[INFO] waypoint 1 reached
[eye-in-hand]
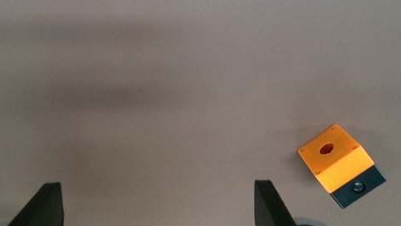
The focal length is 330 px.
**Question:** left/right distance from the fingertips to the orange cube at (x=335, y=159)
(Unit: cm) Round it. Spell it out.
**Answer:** right by twenty-two centimetres

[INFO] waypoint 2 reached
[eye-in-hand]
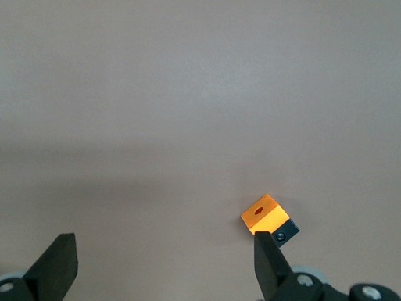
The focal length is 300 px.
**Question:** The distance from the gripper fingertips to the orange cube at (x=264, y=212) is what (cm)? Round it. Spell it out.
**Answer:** forty-four centimetres

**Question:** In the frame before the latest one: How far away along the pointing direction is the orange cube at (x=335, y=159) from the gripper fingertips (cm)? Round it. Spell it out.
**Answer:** twenty-five centimetres

